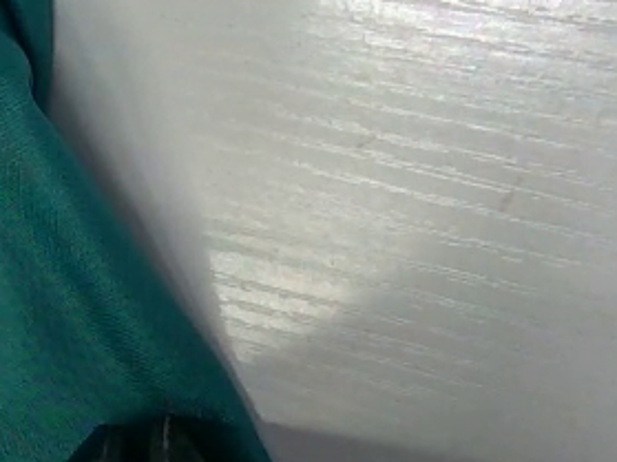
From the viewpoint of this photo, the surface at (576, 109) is 4.4 inches away.
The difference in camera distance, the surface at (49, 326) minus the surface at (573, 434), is 0.9 inches.
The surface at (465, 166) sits 4.7 inches from the camera.
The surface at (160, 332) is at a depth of 5.4 inches.
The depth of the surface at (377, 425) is 5.1 inches.
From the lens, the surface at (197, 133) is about 5.3 inches away.
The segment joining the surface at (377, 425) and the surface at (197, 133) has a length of 2.0 inches.
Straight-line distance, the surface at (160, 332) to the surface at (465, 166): 2.1 inches.
